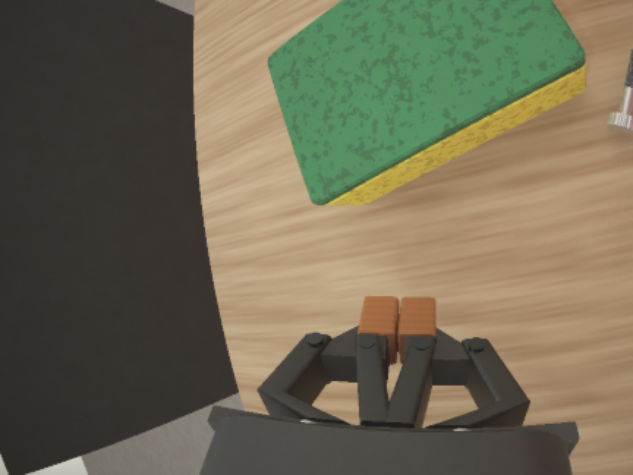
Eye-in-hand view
Q: Looking at this photo, what's the depth of the bolt at (x=623, y=118), in inches? A rough figure will do. Tell me briefly.
A: It's 4in away.
Q: How far back from the lens is the sponge at (x=424, y=66), in inches? A rough figure will do. Tell me briefly.
A: Estimated at 5in.
Q: Find how much deeper the spot at (x=56, y=302) is than the spot at (x=531, y=68) in this image. Answer in inches. A rough figure will do. Tell me briefly.
A: The spot at (x=56, y=302) is 14in farther back.
